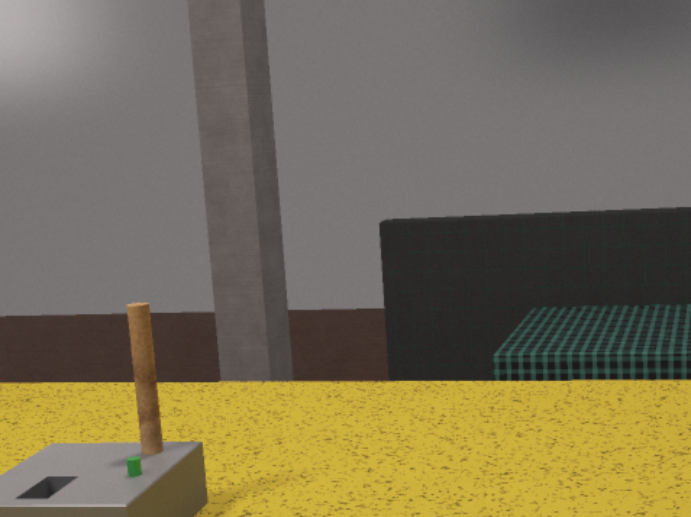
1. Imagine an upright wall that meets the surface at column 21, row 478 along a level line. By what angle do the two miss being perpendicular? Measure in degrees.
0
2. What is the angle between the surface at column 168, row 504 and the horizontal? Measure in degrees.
90
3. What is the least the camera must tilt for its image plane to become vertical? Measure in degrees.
6
